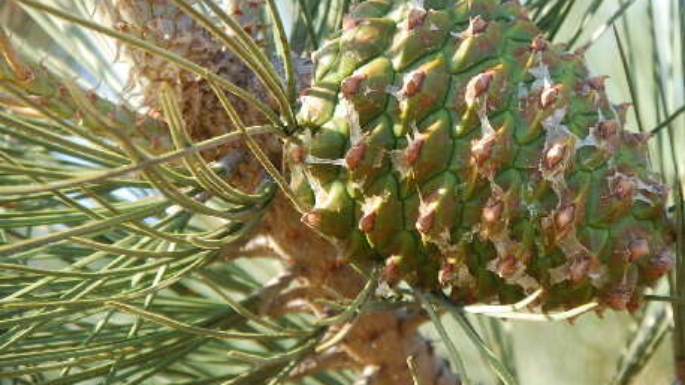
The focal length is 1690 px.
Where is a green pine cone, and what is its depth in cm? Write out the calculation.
Pixel: (474, 156)
Endpoints: (313, 60), (666, 270)
Span in the image = √((666 − 313)² + (270 − 60)²) = 411 px
Physical span ≈ 11.0 cm
Depth = focal length × physical span / span in the image = 1690 × 11.0 / 411 = 45.2 cm
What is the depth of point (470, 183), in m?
0.446
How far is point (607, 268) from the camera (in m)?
0.460
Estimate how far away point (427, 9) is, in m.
0.470
